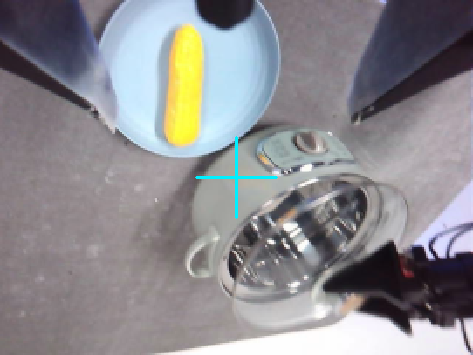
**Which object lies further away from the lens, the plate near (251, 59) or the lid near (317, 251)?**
The lid.

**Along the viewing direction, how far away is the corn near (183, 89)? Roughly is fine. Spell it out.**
Thirty-five centimetres.

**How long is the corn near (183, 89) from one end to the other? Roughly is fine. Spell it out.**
Thirteen centimetres.

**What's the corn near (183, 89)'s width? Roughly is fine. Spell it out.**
Four centimetres.

